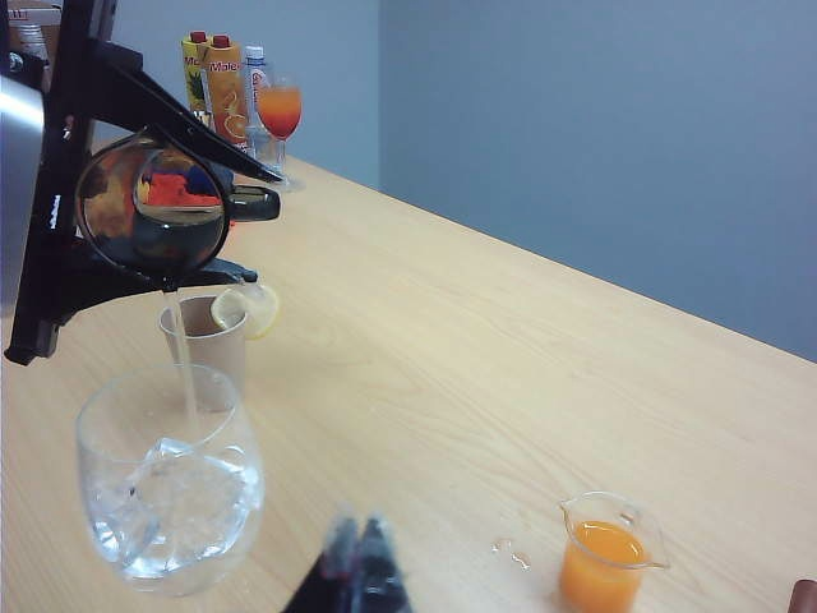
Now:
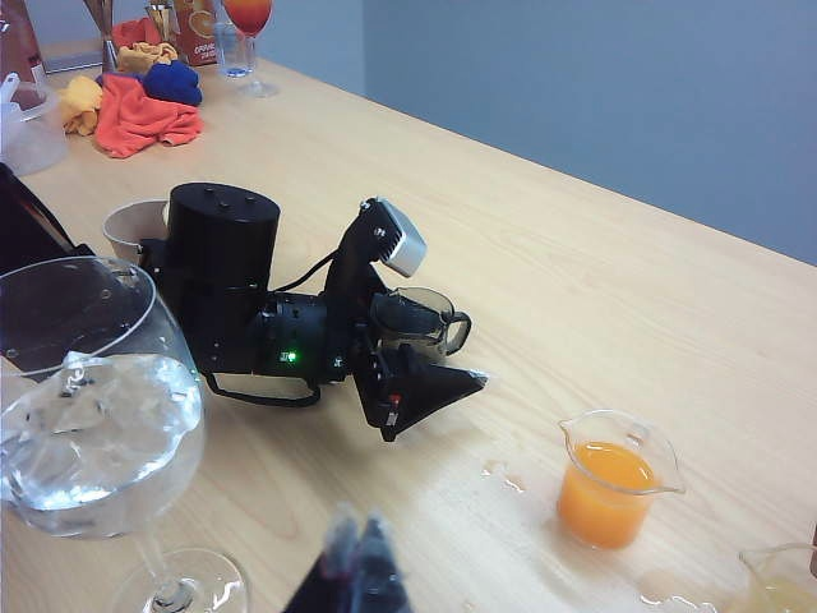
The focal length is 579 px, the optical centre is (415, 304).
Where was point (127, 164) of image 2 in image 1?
hidden
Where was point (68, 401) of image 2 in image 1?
[160, 479]
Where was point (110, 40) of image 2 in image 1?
hidden
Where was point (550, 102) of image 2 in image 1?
[554, 190]
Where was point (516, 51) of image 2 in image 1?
[521, 144]
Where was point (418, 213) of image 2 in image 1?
[431, 303]
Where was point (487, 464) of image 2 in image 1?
[495, 540]
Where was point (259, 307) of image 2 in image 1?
moved
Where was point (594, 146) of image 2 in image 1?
[596, 230]
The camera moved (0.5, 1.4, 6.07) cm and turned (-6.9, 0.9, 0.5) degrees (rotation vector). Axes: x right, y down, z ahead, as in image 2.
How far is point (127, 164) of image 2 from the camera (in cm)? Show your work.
Match in image 1: hidden, so can't triangulate
Depth ≈ 75.0 cm
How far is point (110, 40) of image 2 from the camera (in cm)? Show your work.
Match in image 1: hidden, so can't triangulate
Depth ≈ 93.1 cm
